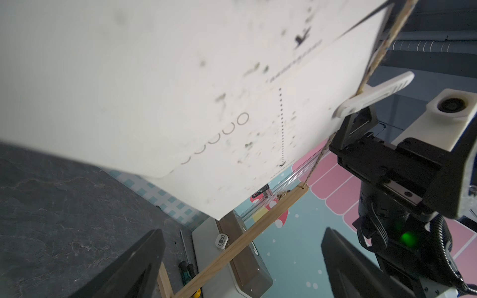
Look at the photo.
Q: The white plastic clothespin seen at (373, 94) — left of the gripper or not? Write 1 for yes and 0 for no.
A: 0
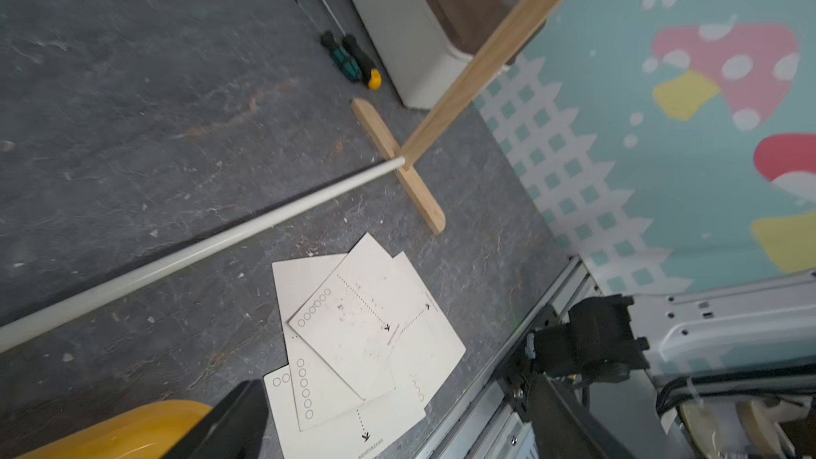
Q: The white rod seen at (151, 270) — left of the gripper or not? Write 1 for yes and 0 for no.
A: 1
